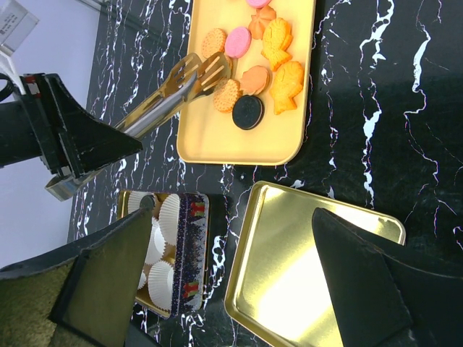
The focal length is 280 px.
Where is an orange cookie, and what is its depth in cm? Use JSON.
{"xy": [288, 79], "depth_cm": 33.0}
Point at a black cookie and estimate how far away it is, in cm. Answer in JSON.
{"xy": [248, 108], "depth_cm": 37.1}
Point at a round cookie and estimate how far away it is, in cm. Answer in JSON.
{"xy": [213, 45], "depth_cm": 42.7}
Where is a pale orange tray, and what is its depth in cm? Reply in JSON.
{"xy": [210, 139], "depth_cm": 42.7}
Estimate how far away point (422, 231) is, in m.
0.25
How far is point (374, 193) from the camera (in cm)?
27.5
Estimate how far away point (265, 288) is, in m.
0.34
